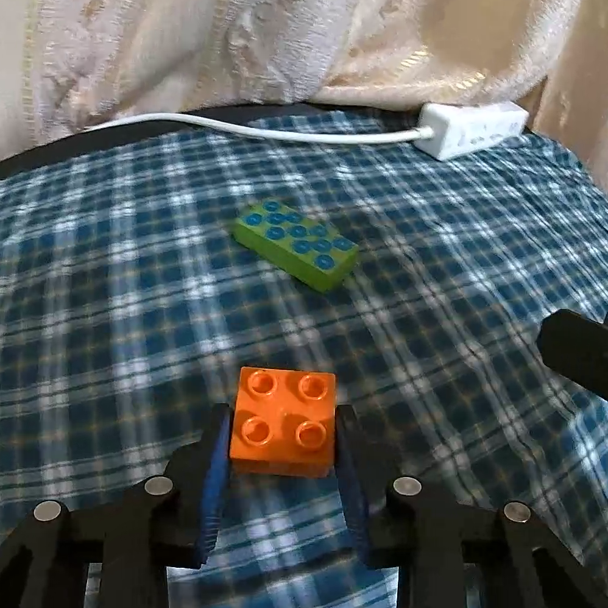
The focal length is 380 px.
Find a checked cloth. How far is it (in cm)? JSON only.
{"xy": [33, 339], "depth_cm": 15.5}
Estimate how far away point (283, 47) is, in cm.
23.3
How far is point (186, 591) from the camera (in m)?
0.099
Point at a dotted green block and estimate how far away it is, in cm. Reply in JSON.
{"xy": [301, 245], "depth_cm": 18.1}
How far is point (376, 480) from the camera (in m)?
0.083
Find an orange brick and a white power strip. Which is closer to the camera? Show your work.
Orange brick: at (284, 410), depth ≈ 11.3 cm
White power strip: at (460, 130), depth ≈ 26.5 cm
Compare the depths: 11.3 < 26.5
Answer: orange brick
